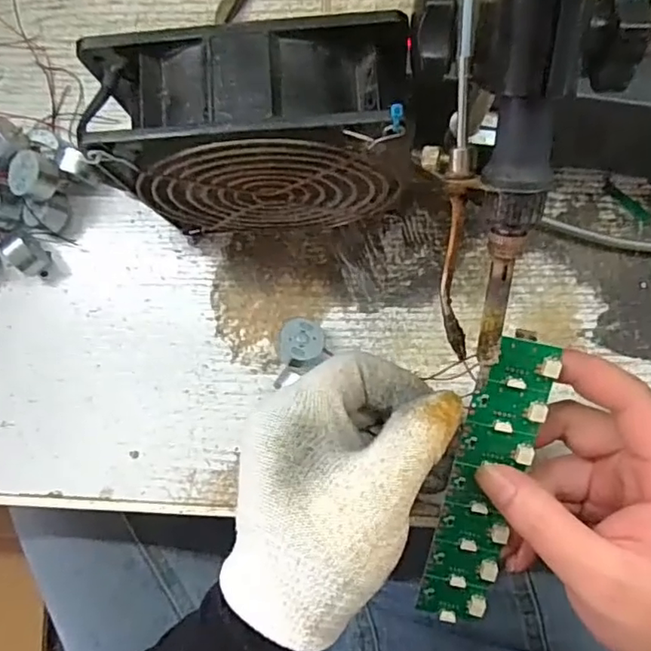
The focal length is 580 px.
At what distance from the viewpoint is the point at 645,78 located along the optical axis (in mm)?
245

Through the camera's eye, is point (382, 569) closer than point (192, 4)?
Yes

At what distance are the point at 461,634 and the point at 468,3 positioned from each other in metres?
0.380

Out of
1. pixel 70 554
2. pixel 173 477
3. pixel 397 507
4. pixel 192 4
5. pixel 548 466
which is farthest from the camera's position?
pixel 70 554

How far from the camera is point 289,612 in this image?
209mm

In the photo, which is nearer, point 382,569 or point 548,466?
point 382,569

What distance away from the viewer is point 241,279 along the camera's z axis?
0.317m

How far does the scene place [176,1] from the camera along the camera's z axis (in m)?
0.342

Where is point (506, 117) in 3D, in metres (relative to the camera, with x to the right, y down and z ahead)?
(0.056, -0.064, 0.179)

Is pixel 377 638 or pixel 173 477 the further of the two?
pixel 377 638

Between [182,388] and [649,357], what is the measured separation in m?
0.247

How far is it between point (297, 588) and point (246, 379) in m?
0.128

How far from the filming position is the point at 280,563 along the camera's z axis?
0.692ft

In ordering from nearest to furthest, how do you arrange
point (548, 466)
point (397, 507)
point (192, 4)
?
point (397, 507), point (548, 466), point (192, 4)

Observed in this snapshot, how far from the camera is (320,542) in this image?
0.206 meters

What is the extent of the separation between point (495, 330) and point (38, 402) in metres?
0.246

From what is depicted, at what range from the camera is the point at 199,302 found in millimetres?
318

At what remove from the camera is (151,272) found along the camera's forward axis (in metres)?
0.322

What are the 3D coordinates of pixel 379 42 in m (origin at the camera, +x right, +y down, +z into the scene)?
(0.020, -0.103, 0.214)

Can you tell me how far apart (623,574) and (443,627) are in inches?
8.70

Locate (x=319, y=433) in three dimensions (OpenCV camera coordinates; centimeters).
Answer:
(-0.2, 4.3, 22.5)

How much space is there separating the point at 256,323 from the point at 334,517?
136mm

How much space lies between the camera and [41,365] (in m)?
0.320
